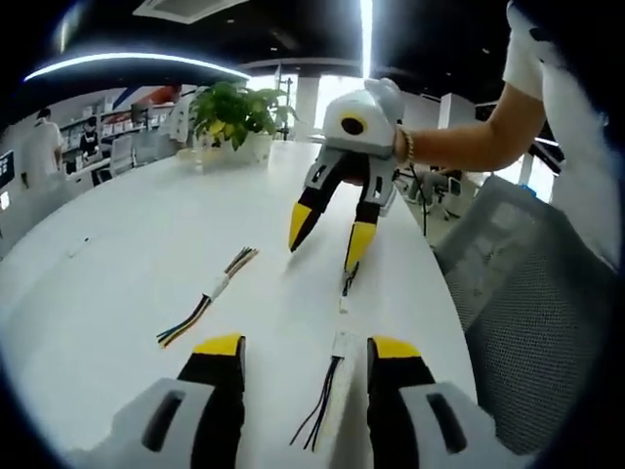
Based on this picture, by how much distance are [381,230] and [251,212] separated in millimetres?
227

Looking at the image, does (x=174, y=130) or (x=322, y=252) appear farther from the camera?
(x=174, y=130)

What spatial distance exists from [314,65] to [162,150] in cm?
453.9

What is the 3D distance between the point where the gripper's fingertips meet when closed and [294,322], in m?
0.051

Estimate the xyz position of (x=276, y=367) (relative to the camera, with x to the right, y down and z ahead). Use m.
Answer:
(-0.025, 0.093, 0.131)

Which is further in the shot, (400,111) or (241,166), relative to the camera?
(241,166)

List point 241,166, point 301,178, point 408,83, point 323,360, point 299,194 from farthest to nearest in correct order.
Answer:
point 408,83 → point 241,166 → point 301,178 → point 299,194 → point 323,360

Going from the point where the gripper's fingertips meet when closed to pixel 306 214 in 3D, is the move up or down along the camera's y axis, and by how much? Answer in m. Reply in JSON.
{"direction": "up", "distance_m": 0.078}

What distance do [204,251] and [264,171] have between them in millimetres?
442

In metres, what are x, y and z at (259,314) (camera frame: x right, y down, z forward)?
(-0.046, 0.065, 0.174)

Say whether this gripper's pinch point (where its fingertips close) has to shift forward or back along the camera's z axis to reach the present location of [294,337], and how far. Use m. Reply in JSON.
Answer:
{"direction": "forward", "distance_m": 0.033}

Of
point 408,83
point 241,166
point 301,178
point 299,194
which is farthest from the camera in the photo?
point 408,83

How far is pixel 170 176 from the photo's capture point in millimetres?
555

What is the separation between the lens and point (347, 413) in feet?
0.337

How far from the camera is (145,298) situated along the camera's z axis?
0.523ft

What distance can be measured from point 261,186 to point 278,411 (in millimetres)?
463

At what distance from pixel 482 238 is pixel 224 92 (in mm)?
780

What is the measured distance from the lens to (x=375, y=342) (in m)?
0.100

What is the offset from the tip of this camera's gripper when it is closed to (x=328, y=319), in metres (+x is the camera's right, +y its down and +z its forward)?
(0.019, 0.020, 0.052)

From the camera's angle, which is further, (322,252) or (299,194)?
(299,194)

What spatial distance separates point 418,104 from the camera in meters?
3.609

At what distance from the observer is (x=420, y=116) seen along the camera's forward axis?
3723 millimetres

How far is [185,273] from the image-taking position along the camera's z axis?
0.665 feet

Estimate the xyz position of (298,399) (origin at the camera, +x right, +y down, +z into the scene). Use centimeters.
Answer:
(-0.8, 10.7, 11.1)

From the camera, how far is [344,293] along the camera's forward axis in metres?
0.206

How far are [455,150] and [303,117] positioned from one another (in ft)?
16.753

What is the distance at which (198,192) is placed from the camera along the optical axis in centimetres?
42.1
